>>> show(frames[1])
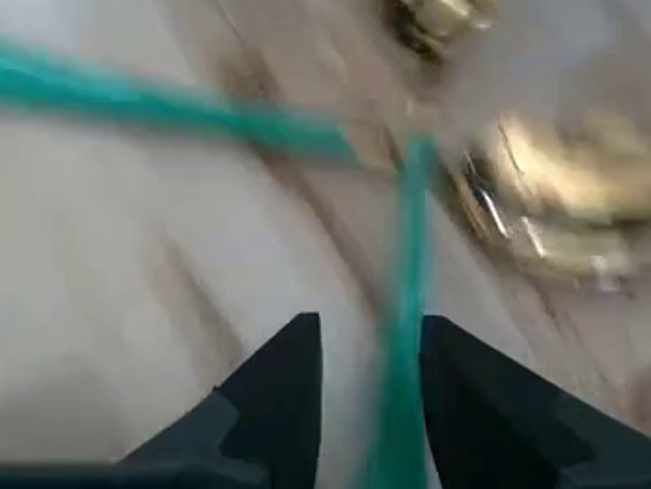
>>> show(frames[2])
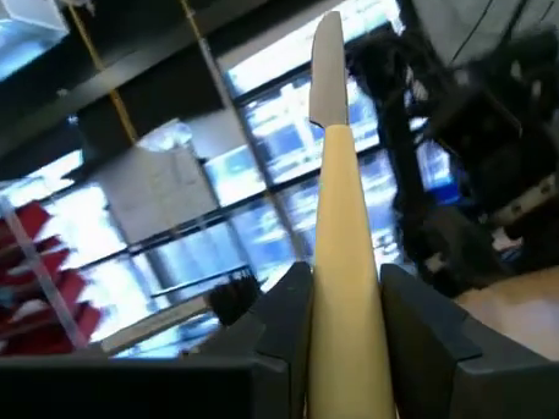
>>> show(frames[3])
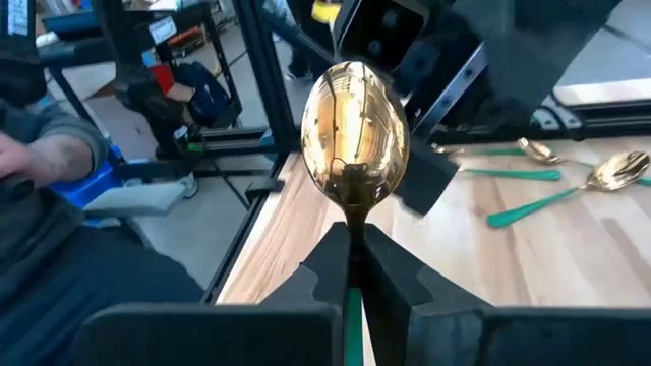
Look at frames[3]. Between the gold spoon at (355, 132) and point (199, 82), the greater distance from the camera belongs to point (199, 82).
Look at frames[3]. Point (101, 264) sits 551 millimeters from the camera.
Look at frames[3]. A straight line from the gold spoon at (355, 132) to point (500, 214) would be 352 millimeters long.
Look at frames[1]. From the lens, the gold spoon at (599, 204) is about 138 millimeters away.
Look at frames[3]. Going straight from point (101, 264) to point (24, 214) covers 160 millimeters.
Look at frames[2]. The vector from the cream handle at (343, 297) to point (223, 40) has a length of 3381 millimeters.
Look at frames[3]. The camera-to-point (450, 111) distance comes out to 203 millimeters.
